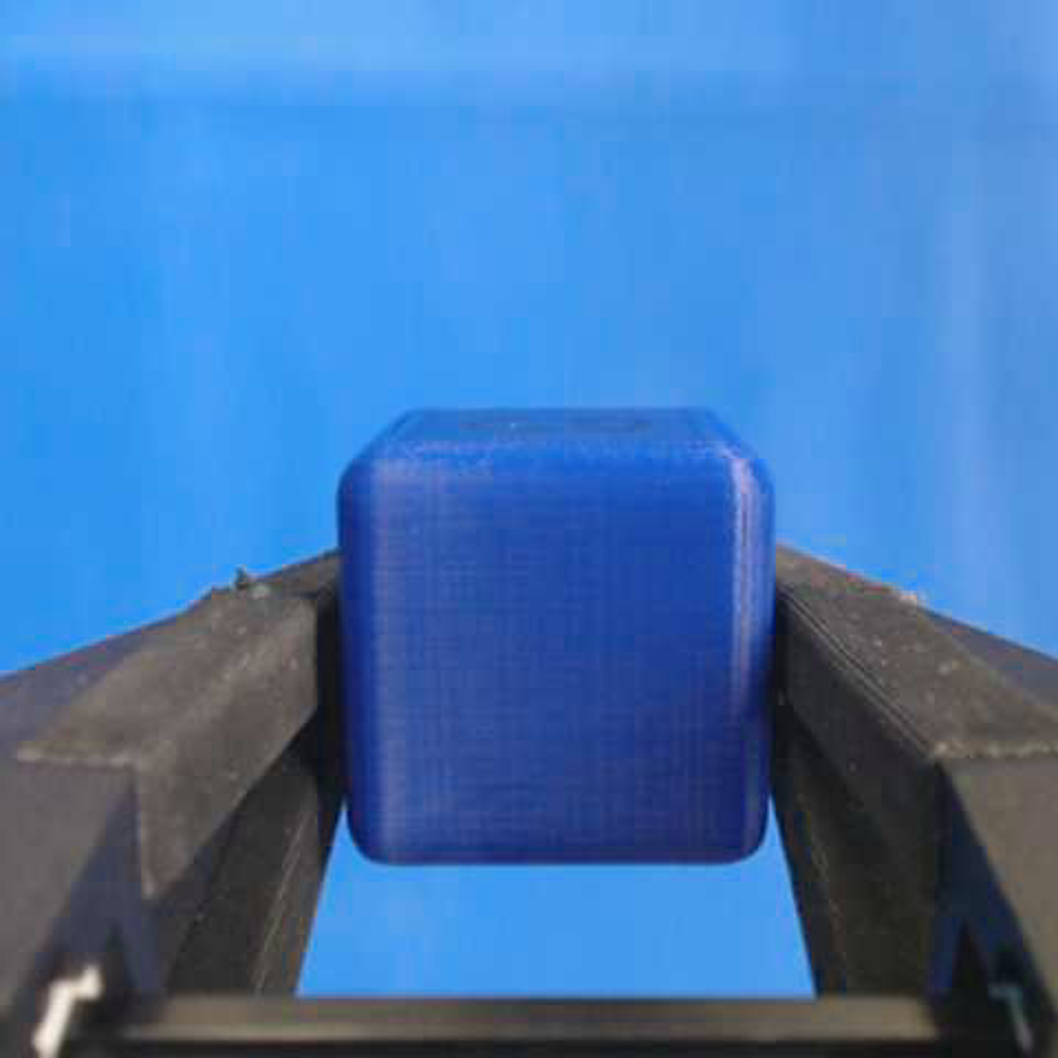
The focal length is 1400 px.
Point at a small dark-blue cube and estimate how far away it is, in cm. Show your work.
Pixel: (558, 631)
Opposite edges: (341, 639), (773, 635)
Size in pixels = √((773 - 341)² + (639 - 635)²) = 432 px
Actual size ≈ 4.1 cm
Depth = focal length · actual size / size in pixels = 1400 · 4.1 / 432 = 13.3 cm
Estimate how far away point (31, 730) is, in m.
0.101
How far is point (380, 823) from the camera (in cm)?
13.3
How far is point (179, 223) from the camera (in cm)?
38.6
